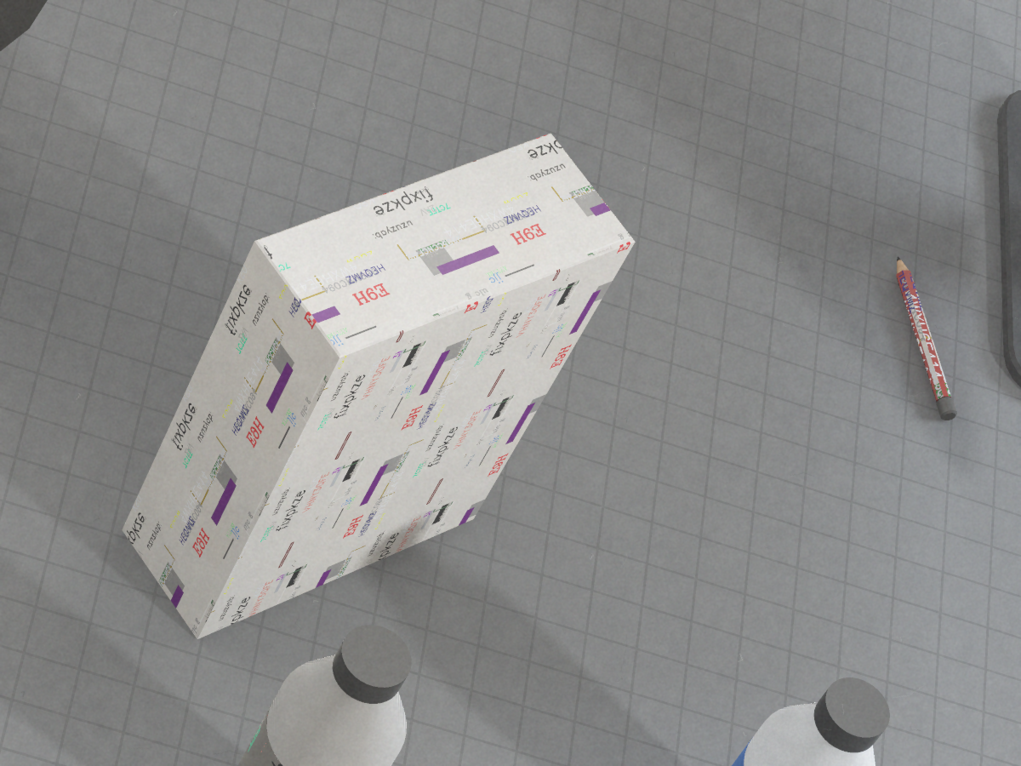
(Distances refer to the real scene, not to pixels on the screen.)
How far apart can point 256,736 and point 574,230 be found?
25.7 centimetres

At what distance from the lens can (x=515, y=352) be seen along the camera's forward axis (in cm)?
166.1

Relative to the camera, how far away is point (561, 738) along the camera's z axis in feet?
5.731

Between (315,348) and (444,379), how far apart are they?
3.70 inches

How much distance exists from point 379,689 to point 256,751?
0.274 feet

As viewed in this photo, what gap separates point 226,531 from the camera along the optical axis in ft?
5.447

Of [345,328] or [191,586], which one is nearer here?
[345,328]

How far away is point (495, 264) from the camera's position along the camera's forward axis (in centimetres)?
160.5

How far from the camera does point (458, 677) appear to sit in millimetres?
1748

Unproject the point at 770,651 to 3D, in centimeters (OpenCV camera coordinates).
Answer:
(12.5, 12.9, 181.9)

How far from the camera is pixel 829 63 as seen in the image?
207.7 cm

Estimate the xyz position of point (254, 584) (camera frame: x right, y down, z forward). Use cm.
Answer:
(-11.5, 9.1, 169.8)

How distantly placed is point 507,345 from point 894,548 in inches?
12.59

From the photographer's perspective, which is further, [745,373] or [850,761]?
[745,373]

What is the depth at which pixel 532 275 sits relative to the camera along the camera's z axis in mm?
1608

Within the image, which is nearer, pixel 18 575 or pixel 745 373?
pixel 18 575

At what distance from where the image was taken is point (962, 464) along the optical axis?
76.11 inches
